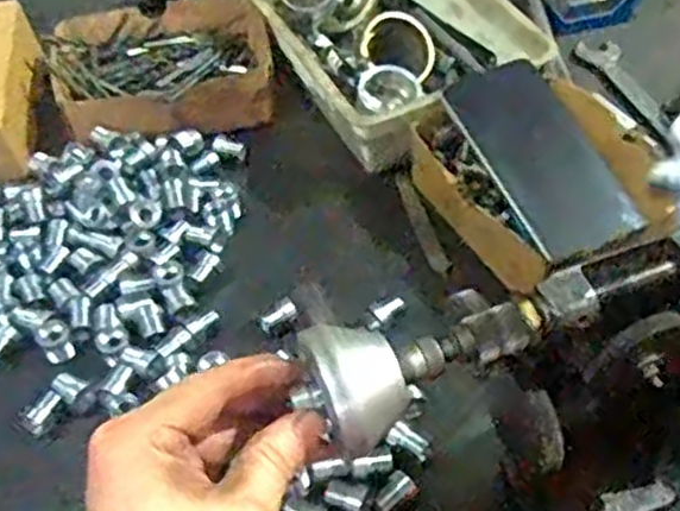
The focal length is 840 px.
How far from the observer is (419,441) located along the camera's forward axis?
471 mm

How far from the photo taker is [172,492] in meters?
0.272

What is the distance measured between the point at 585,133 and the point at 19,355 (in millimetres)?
415

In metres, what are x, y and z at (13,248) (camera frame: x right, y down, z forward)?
(-0.232, -0.004, 0.596)

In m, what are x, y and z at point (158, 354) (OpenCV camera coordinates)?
(-0.114, 0.063, 0.521)

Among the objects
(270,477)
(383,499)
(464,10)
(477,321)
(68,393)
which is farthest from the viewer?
(464,10)

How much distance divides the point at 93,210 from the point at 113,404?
0.548 ft

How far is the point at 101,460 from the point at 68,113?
0.446 meters

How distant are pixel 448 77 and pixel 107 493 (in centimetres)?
49.3

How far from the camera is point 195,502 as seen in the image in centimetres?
27.3

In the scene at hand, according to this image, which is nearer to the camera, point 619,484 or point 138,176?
point 619,484

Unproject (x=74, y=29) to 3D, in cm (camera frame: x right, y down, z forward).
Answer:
(-22.0, -18.7, 70.6)

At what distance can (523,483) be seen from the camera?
1.489 feet

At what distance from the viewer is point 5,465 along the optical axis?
1.595ft

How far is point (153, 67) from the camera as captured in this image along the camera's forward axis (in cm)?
70.7

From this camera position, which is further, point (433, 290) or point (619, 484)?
point (433, 290)

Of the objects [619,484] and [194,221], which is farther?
[194,221]

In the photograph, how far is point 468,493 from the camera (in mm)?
453

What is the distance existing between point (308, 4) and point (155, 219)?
246 mm

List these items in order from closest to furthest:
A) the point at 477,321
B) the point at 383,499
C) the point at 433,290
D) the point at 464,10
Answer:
the point at 477,321 < the point at 383,499 < the point at 433,290 < the point at 464,10

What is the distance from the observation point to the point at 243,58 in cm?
74.6

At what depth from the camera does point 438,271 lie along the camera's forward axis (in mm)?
582

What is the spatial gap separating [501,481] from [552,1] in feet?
1.604
